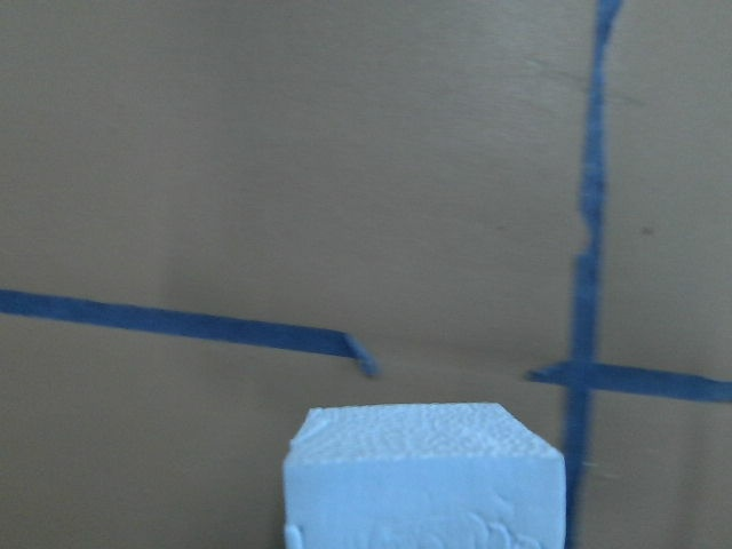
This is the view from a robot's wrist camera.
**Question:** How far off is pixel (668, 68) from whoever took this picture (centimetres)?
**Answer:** 20.9 cm

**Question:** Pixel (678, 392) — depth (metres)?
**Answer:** 0.203 m

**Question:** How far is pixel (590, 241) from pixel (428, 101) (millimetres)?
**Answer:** 85 mm

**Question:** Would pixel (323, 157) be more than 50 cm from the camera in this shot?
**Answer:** no

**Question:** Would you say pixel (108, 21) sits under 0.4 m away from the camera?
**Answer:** yes

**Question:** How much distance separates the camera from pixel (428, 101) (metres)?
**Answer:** 0.213 m

